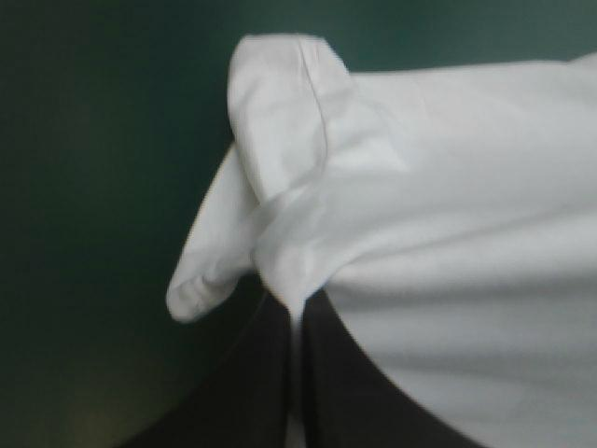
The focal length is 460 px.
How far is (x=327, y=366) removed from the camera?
0.266ft

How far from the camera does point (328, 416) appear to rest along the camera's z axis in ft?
0.215

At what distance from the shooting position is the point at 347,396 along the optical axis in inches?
2.81

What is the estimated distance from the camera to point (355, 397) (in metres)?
0.071

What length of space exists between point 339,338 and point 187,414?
0.114ft

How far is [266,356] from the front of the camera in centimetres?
8.4

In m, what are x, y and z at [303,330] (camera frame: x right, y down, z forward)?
(0.002, 0.028, 0.099)

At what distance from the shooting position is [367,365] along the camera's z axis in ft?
0.264

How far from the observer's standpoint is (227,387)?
74 mm

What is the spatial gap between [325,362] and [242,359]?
0.015m

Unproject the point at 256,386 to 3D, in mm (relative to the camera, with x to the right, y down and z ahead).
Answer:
(-6, 30, 74)

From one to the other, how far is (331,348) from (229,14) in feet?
0.998

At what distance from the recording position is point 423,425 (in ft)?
0.209

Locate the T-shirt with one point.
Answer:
[447,281]
